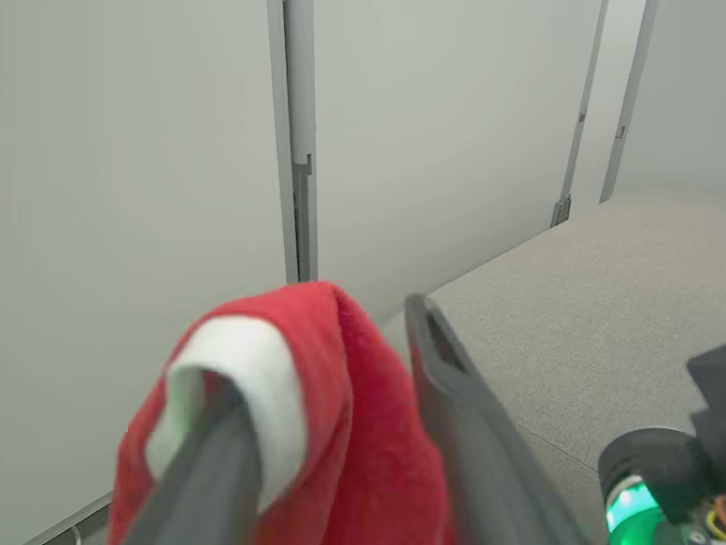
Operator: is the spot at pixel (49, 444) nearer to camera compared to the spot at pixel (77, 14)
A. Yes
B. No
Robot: B
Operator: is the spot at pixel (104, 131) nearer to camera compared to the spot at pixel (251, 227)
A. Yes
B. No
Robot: A
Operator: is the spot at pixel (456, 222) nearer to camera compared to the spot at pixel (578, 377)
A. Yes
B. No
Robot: B
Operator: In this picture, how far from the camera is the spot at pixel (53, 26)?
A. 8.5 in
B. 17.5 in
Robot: B
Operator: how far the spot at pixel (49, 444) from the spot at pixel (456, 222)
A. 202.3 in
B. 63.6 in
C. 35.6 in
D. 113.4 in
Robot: C
